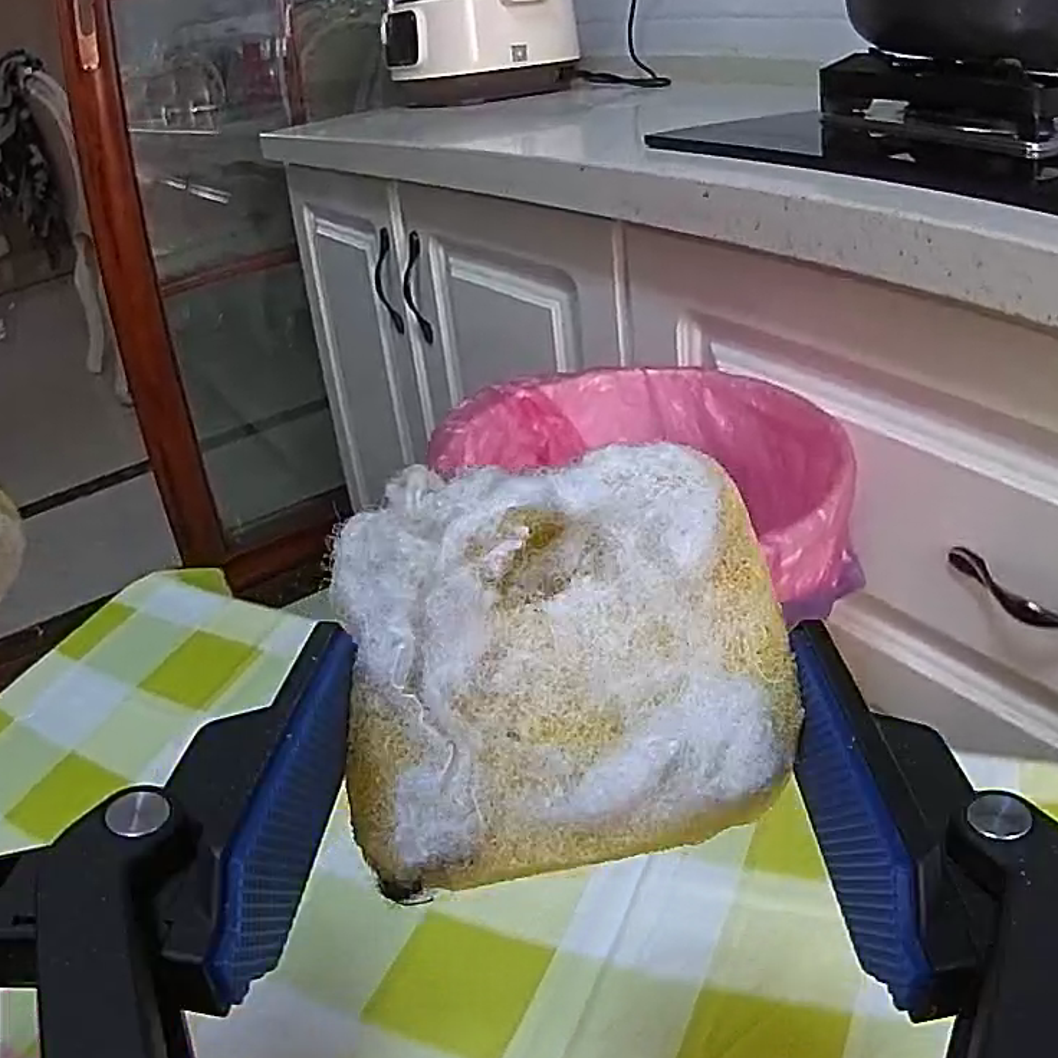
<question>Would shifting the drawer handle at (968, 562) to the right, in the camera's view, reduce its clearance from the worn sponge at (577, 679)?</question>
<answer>no</answer>
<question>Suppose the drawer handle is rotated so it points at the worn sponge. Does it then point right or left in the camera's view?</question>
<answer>left</answer>
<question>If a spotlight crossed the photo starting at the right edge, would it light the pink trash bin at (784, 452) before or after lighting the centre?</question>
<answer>before</answer>
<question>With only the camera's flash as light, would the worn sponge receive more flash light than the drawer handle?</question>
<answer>yes</answer>
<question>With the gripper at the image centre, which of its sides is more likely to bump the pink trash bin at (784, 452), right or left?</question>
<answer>right</answer>
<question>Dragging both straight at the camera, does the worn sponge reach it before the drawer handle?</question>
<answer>yes</answer>
